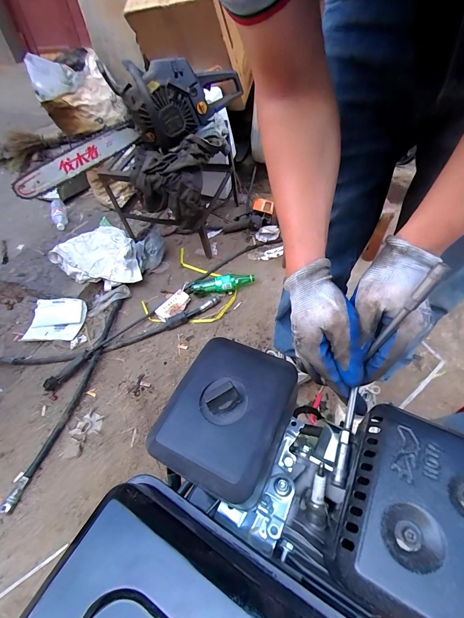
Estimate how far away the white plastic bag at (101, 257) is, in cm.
118.1
